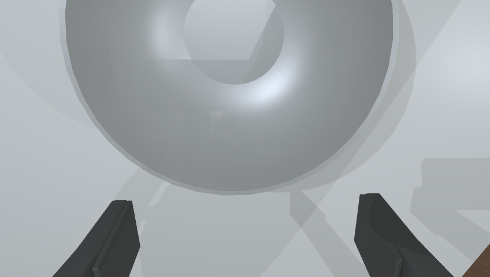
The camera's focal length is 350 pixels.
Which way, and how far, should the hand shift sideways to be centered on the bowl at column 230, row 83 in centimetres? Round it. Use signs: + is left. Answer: 1
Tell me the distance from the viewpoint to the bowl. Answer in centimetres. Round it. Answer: 24
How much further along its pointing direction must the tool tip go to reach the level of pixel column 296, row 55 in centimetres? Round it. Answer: 14
